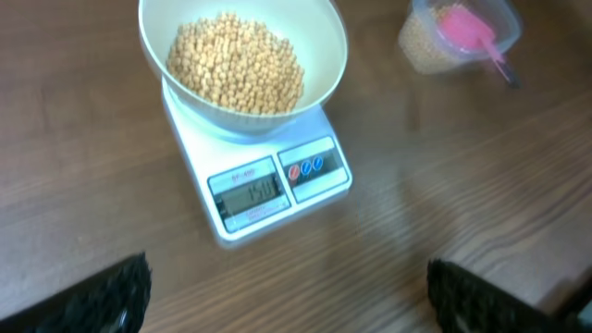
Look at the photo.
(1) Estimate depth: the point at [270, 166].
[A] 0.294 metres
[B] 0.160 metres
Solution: A
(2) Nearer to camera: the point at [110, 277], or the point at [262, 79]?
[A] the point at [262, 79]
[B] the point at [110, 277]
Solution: B
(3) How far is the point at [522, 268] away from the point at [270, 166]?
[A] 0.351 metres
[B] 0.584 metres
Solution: A
